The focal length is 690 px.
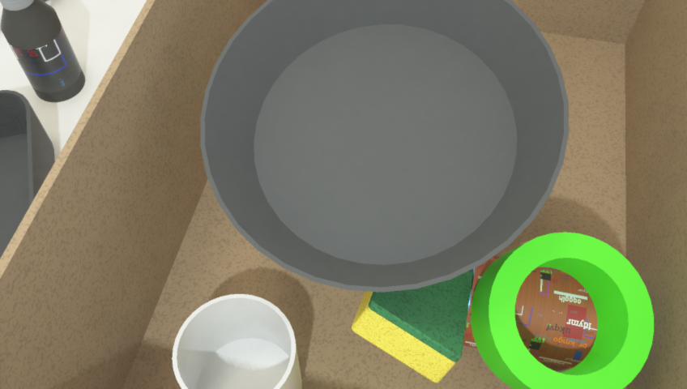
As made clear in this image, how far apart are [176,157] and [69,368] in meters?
0.191

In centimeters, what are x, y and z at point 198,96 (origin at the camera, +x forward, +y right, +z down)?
(59.4, -12.5, -8.4)

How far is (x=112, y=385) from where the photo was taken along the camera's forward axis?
52.5 centimetres

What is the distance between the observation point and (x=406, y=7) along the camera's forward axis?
0.509 metres

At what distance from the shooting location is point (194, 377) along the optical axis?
0.533 m

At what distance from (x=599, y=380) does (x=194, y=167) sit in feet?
1.223

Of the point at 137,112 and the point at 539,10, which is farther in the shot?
the point at 539,10

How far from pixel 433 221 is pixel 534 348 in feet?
0.445

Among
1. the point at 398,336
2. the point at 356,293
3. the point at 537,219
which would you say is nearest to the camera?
the point at 398,336

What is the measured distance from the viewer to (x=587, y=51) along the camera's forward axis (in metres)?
0.752

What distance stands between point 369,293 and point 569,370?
0.515 ft

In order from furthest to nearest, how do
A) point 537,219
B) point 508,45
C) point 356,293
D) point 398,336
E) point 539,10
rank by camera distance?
point 539,10 > point 537,219 > point 356,293 > point 508,45 > point 398,336

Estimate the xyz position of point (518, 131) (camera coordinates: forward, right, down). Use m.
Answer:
(0.477, 0.121, -0.043)

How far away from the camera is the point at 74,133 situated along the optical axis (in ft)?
1.354

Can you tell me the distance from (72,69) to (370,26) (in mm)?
347

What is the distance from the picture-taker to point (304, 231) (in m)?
0.471

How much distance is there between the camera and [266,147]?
49.5cm

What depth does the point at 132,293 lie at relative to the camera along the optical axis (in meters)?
0.532

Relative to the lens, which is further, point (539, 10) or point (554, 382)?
point (539, 10)

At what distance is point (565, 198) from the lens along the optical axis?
2.117ft

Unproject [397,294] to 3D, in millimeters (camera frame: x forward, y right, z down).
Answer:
(446, 35, 65)

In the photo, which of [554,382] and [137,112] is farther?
[137,112]

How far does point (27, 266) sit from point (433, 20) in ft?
1.047
